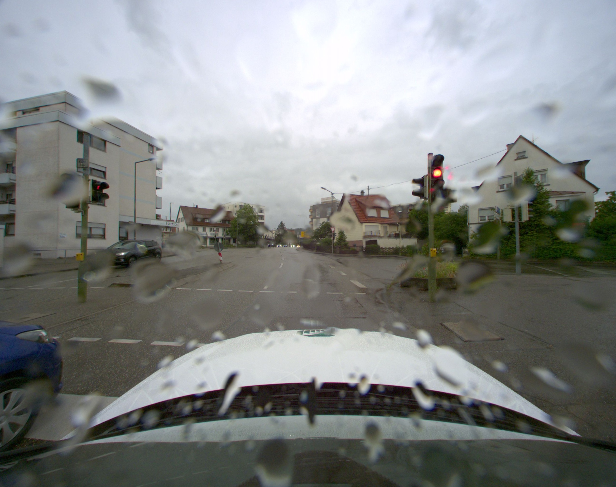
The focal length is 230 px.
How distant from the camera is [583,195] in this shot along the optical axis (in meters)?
18.5

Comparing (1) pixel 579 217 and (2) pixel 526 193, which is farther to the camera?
(2) pixel 526 193

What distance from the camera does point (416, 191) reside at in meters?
5.75

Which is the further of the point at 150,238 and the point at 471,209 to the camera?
the point at 150,238

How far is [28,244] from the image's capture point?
20.6 meters

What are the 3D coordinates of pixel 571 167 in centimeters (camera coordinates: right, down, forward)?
(2185, -621, 1942)

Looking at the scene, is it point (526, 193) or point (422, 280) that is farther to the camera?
point (526, 193)

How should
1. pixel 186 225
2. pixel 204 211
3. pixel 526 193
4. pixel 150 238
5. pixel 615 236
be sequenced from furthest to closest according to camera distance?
pixel 204 211, pixel 186 225, pixel 150 238, pixel 526 193, pixel 615 236

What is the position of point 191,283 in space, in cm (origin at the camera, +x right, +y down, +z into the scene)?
(-442, 149, 844)

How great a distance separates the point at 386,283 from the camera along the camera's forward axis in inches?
297

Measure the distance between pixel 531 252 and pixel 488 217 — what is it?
5493 millimetres

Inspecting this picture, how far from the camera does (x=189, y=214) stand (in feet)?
237

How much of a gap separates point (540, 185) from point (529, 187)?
34.6 inches

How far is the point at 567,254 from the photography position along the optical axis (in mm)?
16894

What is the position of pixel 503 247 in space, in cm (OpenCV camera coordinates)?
(1608, 45, 1942)

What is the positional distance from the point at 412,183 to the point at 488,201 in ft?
73.1

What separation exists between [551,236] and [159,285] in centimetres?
2544

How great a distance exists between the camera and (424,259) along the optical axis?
27.1ft

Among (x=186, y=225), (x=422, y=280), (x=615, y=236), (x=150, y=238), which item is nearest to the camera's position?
(x=422, y=280)

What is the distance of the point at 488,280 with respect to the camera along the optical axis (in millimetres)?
7783

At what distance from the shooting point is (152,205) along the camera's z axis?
3104 centimetres

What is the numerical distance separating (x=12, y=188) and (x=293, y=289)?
31.9 m

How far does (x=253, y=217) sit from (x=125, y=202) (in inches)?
1928
